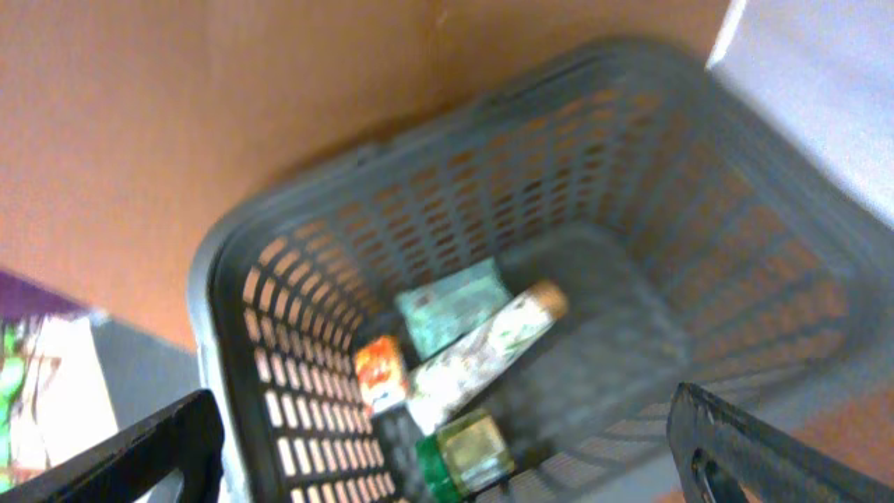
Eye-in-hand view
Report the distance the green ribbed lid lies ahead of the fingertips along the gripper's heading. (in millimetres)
Roughly 244 mm.
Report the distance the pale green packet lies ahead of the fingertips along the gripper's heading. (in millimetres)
Roughly 378 mm.
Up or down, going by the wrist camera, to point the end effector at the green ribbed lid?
Down.
